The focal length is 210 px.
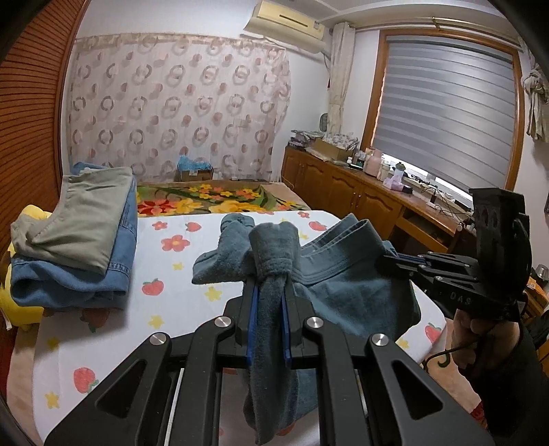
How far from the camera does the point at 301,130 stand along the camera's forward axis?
2.12 meters

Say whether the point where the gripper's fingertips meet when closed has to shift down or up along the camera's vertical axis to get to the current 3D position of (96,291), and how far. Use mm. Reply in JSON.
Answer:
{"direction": "down", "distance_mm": 28}

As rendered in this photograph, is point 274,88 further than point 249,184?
Yes

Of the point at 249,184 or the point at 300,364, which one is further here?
the point at 249,184

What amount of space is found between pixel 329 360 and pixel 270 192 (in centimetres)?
142.4

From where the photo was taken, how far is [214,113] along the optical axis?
168.3cm

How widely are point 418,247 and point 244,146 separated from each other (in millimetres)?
1783

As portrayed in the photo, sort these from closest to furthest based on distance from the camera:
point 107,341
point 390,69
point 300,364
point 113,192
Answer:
point 300,364 < point 107,341 < point 113,192 < point 390,69

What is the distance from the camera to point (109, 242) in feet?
0.61

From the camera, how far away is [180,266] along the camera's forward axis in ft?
1.00

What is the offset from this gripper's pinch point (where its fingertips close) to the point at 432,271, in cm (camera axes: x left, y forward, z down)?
(-13.4, 0.3, -0.2)

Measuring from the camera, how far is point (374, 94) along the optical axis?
1.53m

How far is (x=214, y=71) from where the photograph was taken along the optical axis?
4.795 feet

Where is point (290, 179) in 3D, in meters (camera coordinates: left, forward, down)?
(-0.223, 2.168, -0.545)

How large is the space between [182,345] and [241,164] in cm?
211.7

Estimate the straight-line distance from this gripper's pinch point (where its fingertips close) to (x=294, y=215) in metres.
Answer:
0.41

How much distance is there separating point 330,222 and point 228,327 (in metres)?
0.51

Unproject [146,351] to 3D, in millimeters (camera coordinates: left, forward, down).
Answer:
(41, 55, 40)

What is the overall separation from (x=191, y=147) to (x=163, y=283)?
1809 millimetres

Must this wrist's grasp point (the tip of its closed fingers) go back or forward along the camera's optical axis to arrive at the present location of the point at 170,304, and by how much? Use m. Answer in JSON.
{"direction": "forward", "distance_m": 0.109}

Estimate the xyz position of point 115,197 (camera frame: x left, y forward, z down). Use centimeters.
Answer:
(21.7, 24.0, -4.8)

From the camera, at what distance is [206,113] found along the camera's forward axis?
1657 millimetres

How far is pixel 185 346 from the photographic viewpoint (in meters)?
0.07

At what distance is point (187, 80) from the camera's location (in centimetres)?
141.0

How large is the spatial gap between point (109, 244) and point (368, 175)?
5.855 feet

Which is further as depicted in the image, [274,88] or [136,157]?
[274,88]

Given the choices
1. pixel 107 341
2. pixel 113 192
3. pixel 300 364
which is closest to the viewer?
pixel 300 364
